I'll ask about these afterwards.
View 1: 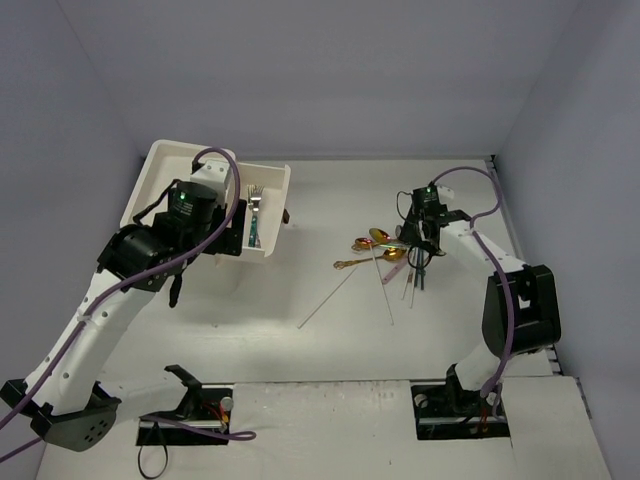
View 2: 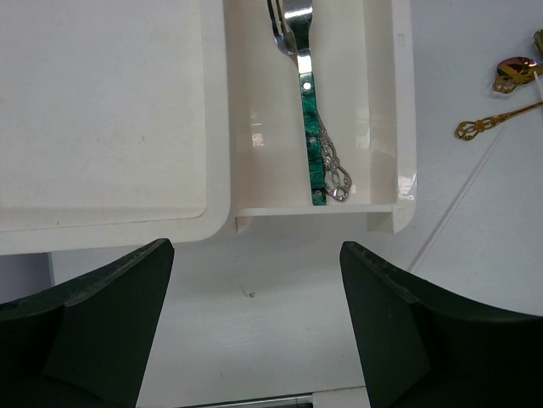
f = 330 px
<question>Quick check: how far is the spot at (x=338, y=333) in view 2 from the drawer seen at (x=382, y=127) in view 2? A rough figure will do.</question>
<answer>29 centimetres</answer>
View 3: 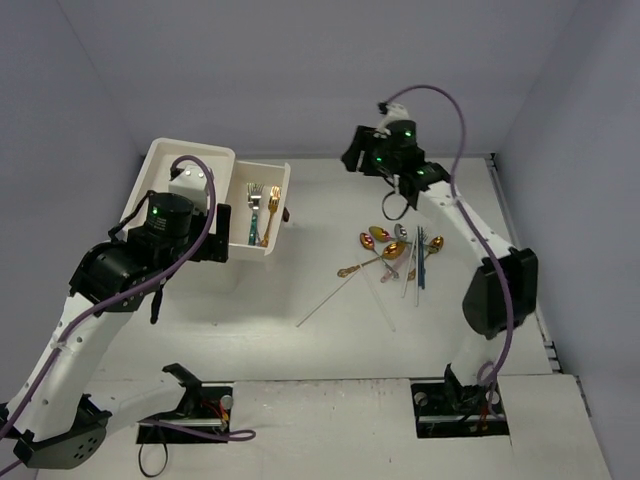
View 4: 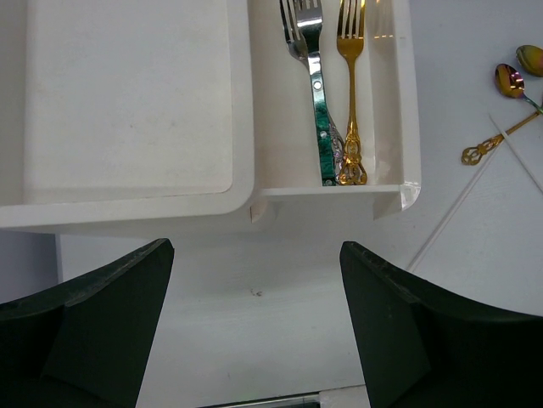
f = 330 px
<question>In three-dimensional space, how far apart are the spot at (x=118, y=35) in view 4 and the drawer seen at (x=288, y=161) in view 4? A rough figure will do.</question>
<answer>18 centimetres</answer>
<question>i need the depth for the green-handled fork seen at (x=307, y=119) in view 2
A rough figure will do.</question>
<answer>28 centimetres</answer>
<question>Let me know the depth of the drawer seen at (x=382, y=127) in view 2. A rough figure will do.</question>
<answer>26 centimetres</answer>
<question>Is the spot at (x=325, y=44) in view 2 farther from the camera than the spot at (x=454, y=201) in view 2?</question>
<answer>No</answer>
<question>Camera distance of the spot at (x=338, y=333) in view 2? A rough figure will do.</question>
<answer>44 centimetres</answer>
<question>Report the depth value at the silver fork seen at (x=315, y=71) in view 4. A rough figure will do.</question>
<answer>31 centimetres</answer>
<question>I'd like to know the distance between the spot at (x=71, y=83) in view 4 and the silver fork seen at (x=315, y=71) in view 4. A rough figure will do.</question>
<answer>21 centimetres</answer>
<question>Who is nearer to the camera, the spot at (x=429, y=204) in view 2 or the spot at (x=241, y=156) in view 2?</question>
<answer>The spot at (x=241, y=156) in view 2</answer>
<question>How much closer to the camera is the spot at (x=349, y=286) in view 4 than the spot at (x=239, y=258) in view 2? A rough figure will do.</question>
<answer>32 centimetres</answer>
